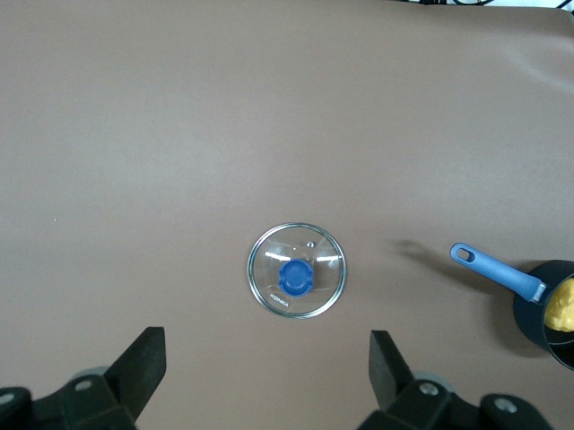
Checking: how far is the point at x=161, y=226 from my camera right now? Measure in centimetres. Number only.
61.8
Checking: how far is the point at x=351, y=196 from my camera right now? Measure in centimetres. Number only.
60.6
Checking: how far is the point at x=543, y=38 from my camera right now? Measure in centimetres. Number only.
57.9
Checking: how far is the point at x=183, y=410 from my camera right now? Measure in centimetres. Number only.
64.0
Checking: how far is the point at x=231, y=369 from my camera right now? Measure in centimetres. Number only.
63.2
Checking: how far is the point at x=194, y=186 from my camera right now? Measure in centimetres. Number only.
61.2
